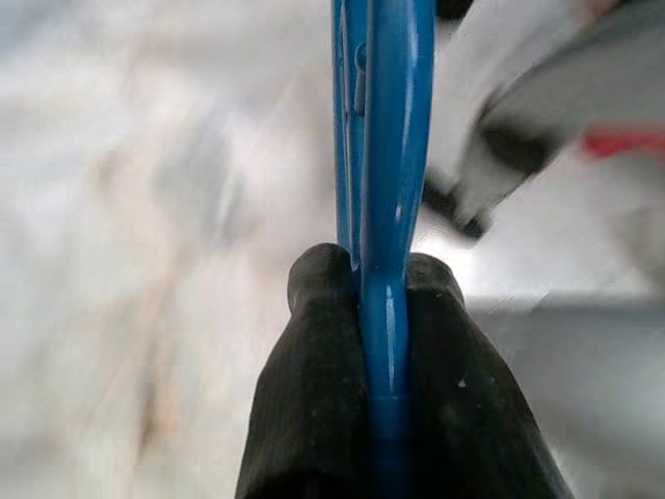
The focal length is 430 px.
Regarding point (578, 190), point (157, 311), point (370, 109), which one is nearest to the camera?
point (370, 109)

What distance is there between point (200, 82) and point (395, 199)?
91.8cm

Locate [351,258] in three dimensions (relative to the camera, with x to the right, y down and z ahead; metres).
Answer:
(0.003, 0.001, 0.082)

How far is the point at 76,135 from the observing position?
839 mm

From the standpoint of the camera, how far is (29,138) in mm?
832

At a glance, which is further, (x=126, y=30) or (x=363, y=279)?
(x=126, y=30)

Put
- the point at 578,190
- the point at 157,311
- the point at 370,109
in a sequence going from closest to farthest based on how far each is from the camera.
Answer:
the point at 370,109 → the point at 157,311 → the point at 578,190

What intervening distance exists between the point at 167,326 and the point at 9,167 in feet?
1.50

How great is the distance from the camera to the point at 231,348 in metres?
0.77

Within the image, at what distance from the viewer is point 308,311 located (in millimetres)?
72

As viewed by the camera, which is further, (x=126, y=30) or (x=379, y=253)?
(x=126, y=30)

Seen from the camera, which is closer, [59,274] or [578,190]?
[59,274]

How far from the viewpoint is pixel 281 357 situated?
66mm

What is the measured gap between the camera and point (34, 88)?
0.84 metres

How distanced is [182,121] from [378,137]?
889 millimetres

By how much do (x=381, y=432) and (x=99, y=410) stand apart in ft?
2.82

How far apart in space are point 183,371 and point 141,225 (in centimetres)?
29.6

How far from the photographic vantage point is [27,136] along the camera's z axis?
832mm

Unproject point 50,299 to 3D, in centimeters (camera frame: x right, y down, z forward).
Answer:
(-55.7, 9.2, 80.5)

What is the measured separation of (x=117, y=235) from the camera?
2.693ft

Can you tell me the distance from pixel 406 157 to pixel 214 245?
782mm

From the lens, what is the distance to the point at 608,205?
95.4 centimetres

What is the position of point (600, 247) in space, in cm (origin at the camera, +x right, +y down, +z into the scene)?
(58.7, -0.9, 93.5)
